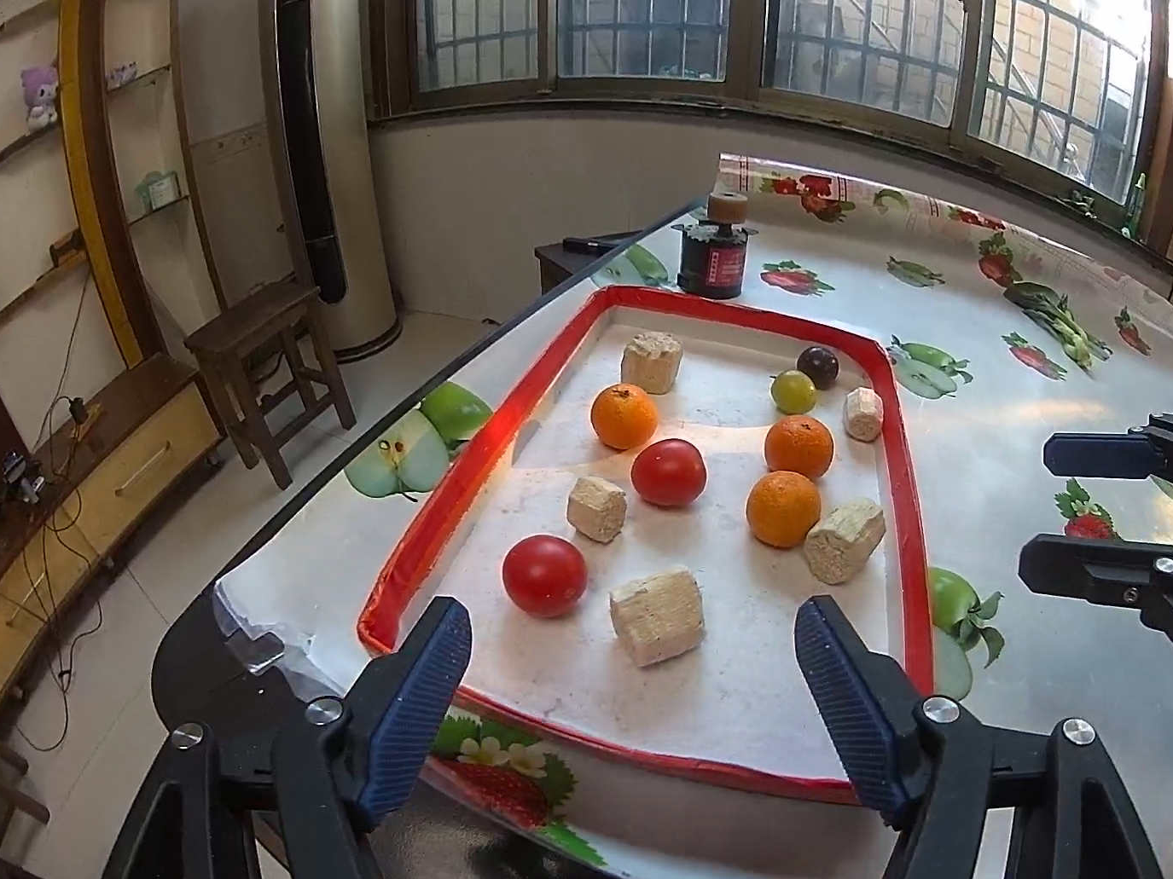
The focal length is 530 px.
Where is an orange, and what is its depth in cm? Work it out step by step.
Location: (783, 502)
Edges: (758, 539), (805, 477)
Size in the image = sqrt((805 - 758)^2 + (539 - 477)^2) = 78 px
Actual size: about 3.4 cm
Depth = focal length * actual size / size in the image = 530 * 3.4 / 78 = 23.1 cm
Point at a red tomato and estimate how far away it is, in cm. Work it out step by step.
Location: (541, 572)
Edges: (515, 545), (575, 605)
Size in the image = sqrt((575 - 515)^2 + (605 - 545)^2) = 85 px
Actual size: about 3.2 cm
Depth = focal length * actual size / size in the image = 530 * 3.2 / 85 = 20.0 cm
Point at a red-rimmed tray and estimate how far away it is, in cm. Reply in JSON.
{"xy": [498, 487], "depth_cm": 25.4}
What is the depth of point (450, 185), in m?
1.619
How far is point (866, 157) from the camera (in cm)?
112.2
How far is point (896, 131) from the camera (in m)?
1.111
